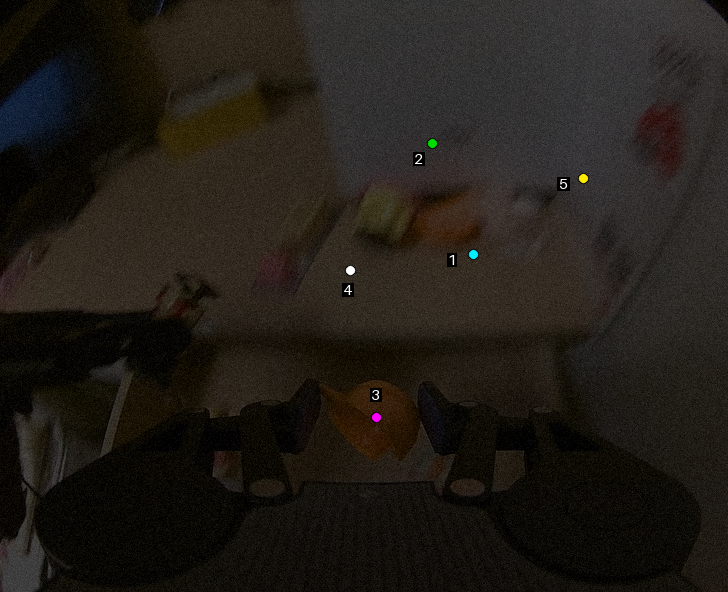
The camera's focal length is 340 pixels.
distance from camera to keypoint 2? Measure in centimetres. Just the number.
24.9
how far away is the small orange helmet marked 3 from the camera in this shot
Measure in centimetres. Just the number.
12.4
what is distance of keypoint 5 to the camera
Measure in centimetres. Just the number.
21.5
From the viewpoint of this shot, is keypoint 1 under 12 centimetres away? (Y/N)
N
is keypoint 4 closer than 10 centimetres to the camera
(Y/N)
N
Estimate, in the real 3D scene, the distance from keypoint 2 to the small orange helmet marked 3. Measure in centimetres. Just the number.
22.1
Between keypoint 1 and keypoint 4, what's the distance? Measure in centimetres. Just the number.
10.6
